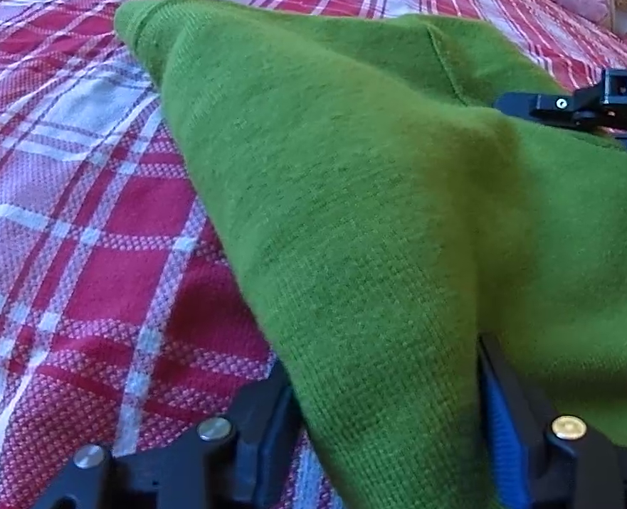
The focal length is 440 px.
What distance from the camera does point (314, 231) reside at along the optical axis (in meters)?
0.10

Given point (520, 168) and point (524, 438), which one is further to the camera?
point (520, 168)

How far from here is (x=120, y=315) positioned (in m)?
0.13

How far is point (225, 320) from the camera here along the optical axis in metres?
0.13

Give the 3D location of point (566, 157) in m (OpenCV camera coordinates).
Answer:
(0.097, -0.038, 0.144)

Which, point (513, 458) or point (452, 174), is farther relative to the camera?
point (452, 174)

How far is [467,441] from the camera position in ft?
0.28

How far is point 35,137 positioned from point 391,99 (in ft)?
0.52

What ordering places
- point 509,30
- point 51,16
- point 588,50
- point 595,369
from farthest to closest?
point 588,50
point 509,30
point 51,16
point 595,369

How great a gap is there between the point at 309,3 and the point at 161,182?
0.932 feet

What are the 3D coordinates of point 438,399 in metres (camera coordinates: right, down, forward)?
(0.026, 0.032, 0.087)

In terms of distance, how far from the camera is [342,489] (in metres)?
0.09

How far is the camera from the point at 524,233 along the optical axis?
0.430ft

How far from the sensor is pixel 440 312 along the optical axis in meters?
0.09

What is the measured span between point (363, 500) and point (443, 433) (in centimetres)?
2.4

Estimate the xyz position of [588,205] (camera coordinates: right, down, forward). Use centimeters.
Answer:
(10.0, -1.8, 13.6)

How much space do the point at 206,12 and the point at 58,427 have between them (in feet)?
0.50

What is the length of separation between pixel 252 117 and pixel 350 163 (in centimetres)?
3.4

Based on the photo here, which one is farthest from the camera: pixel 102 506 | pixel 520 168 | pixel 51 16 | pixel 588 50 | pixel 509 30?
pixel 588 50

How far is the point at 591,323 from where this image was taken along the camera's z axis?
0.12 m

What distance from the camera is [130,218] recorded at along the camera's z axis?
150 mm

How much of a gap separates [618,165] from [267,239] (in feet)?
0.46

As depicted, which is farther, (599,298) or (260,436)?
(599,298)
